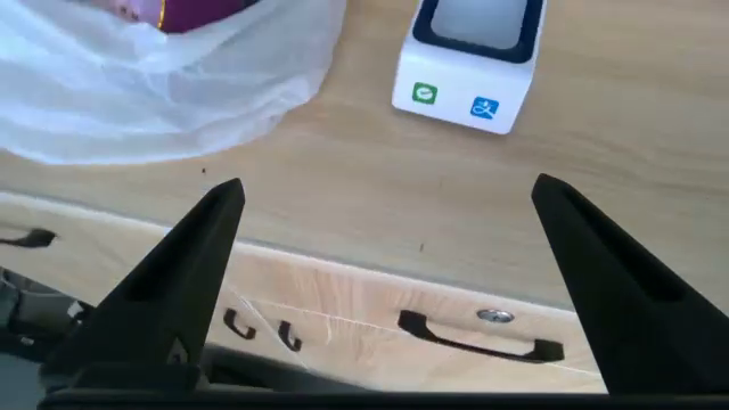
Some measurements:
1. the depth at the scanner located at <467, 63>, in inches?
10.4 inches.
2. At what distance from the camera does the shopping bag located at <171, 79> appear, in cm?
24.0 centimetres.
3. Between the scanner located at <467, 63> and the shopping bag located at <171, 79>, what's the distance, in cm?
19.9 centimetres.
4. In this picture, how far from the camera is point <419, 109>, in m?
0.302 metres.
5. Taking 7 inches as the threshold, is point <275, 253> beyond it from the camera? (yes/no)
Yes.
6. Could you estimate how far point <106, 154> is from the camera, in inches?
10.6 inches.
